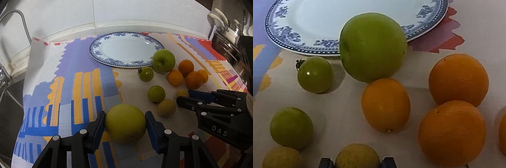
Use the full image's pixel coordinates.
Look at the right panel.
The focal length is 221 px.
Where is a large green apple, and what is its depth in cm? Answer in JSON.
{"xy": [373, 47], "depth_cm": 13.4}
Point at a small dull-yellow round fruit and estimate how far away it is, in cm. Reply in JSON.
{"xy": [356, 166], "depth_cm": 11.5}
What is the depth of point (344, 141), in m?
0.149
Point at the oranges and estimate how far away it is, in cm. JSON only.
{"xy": [452, 132], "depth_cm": 10.7}
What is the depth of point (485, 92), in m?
0.128
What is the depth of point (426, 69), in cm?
17.7
